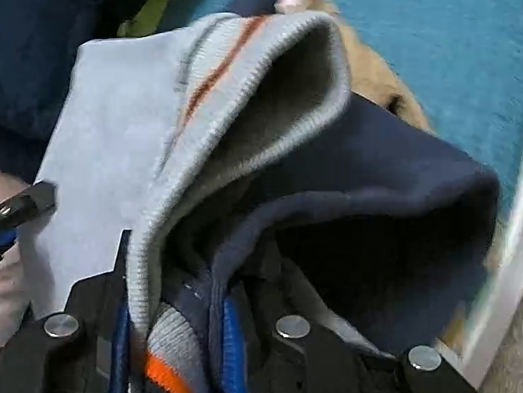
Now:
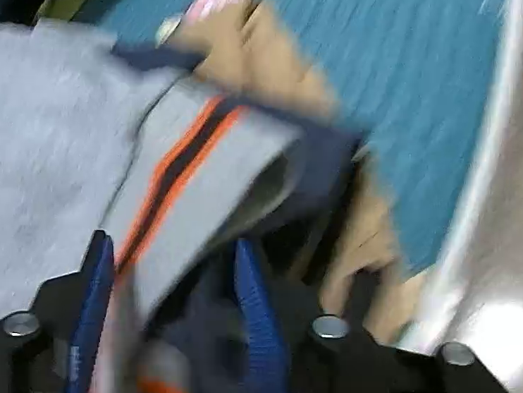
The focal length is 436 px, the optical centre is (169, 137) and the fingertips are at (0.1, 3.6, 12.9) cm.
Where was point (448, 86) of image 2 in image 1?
[500, 53]
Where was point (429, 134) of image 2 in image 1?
[487, 104]
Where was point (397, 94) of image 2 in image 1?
[456, 67]
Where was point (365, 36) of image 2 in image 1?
[420, 15]
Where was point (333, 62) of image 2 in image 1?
[396, 45]
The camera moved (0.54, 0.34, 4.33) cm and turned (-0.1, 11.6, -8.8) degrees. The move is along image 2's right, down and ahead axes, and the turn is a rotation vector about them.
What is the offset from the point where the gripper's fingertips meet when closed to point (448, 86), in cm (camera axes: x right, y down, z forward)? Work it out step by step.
Match in image 1: (500, 53)
Lens distortion: too large to triangulate
Estimated depth ≈ 25.4 cm
Right of the camera ≈ 19.2 cm
Down from the camera ≈ -3.5 cm
Offset = (right, down, depth) − fingertips = (19.2, -3.5, 25.4) − (0.1, 3.6, 12.9) = (19.1, -7.1, 12.5) cm
Between the fingers? no
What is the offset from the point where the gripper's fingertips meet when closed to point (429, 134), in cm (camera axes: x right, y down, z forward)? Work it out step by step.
Match in image 1: (487, 104)
Lens distortion: too large to triangulate
Estimated depth ≈ 24.9 cm
Right of the camera ≈ 17.0 cm
Down from the camera ≈ -0.2 cm
Offset = (right, down, depth) − fingertips = (17.0, -0.2, 24.9) − (0.1, 3.6, 12.9) = (16.9, -3.8, 12.0) cm
Between the fingers? no
